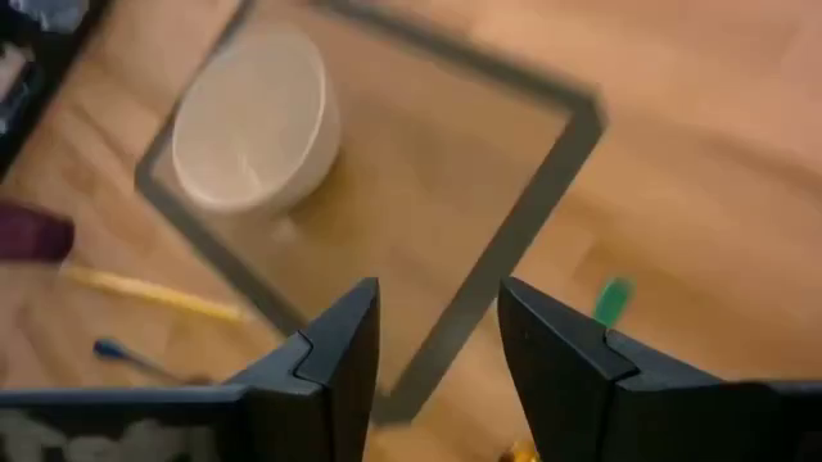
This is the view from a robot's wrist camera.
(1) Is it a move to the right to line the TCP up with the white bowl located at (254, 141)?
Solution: no
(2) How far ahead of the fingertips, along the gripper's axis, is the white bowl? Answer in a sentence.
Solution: That'd be 287 millimetres.
